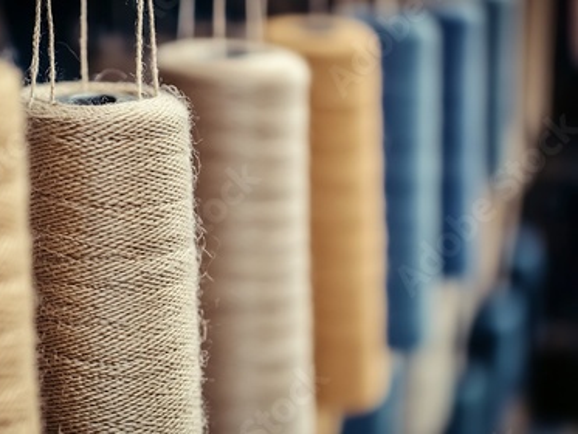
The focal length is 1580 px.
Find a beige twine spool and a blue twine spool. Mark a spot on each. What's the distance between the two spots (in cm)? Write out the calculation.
Beige twine spool: pixel (344, 208), depth ≈ 85.8 cm
Blue twine spool: pixel (409, 163), depth ≈ 92.9 cm
Offset across the image ≈ 5.3 cm
Depth offset = 92.9 − 85.8 = 7.1 cm
Total distance = √(offset across the image² + depth offset²) = √(5.3² + 7.1²) = 8.9 cm
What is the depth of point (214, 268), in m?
0.774
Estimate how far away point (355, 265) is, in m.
0.876
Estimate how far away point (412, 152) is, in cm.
92.9
